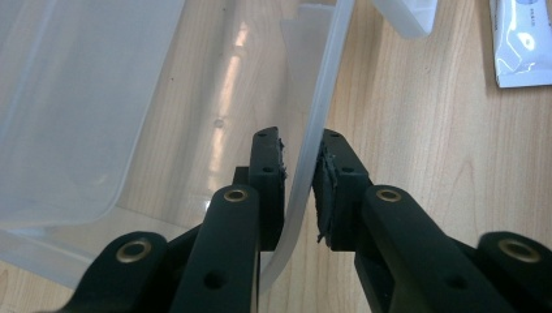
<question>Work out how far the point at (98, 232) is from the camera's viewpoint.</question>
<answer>0.19 m.</answer>
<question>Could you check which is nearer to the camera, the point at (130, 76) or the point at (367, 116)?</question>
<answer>The point at (367, 116).</answer>
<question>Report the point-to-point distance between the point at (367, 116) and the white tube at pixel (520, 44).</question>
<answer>0.09 m.</answer>
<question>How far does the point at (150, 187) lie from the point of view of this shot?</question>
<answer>0.19 m.</answer>
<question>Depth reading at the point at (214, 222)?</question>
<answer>0.07 m.</answer>
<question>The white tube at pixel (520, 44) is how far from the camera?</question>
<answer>0.16 m.</answer>
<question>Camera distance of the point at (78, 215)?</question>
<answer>0.20 m.</answer>
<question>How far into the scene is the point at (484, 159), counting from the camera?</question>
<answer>0.16 m.</answer>
